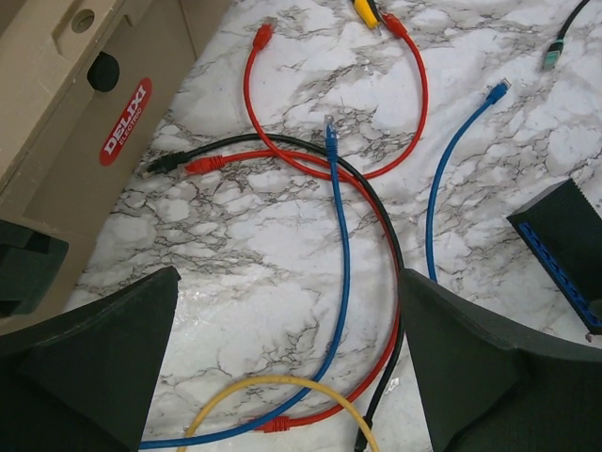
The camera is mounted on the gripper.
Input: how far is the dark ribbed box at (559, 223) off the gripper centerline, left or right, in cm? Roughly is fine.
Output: 25 cm right
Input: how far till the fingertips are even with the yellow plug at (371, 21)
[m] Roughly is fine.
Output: approx. 0.35 m
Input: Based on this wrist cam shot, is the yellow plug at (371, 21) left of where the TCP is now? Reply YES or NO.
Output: NO
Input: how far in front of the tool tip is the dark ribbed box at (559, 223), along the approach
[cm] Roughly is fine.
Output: approx. 15 cm
